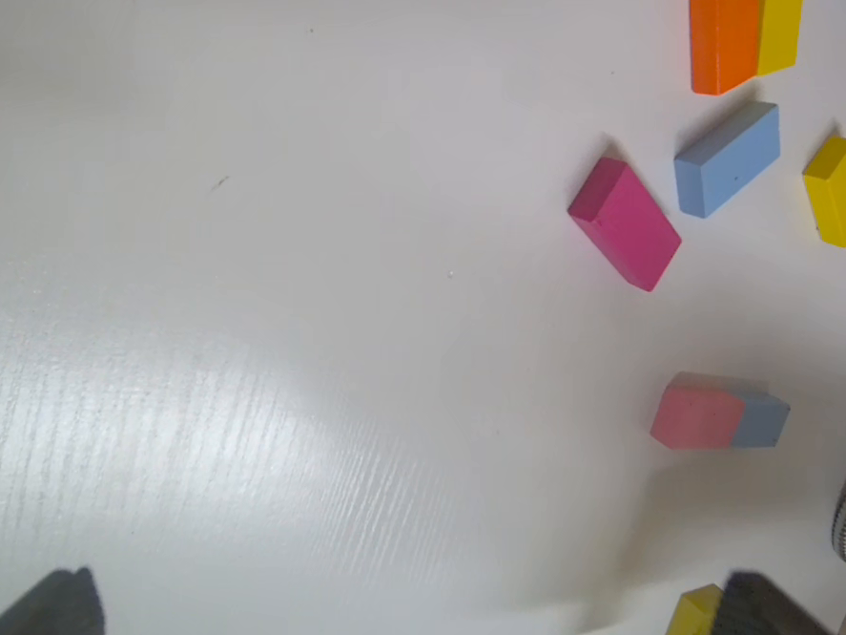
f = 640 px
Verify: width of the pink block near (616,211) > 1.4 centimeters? yes
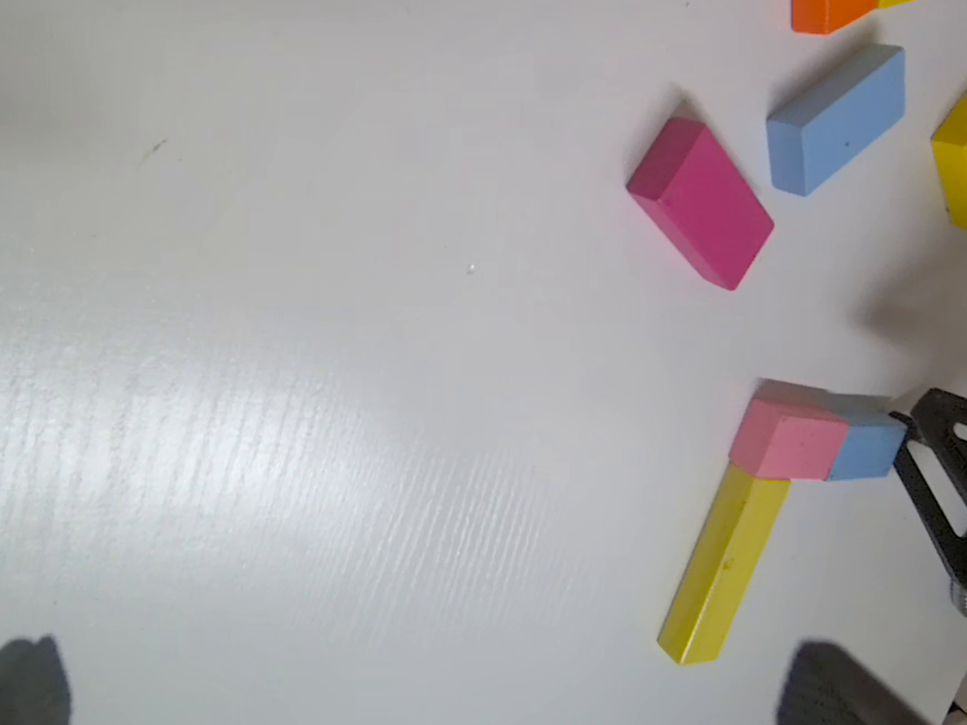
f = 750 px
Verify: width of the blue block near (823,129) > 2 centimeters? yes
